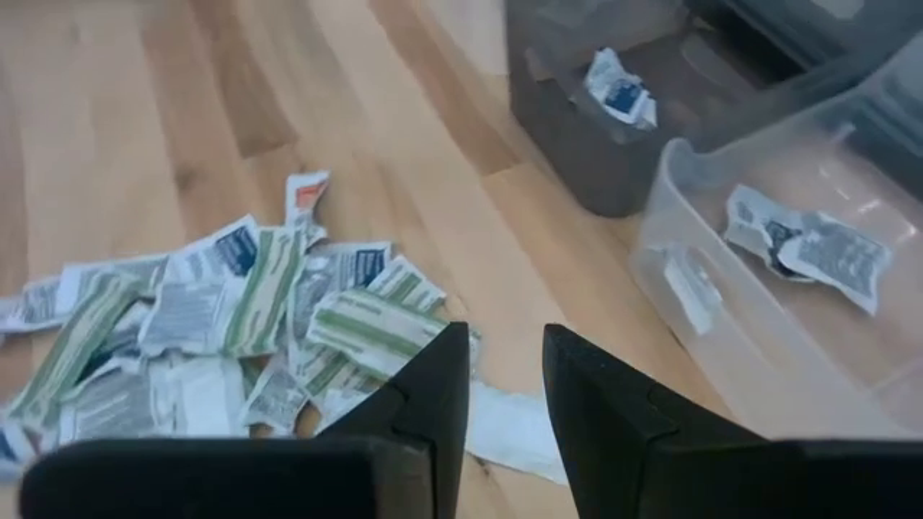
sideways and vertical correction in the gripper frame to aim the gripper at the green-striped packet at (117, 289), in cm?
19.7 left and 4.6 down
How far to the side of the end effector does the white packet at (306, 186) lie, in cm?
10.7 left
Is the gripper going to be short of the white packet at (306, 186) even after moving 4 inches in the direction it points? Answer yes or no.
Yes
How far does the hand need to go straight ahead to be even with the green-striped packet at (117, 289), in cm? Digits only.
13.4
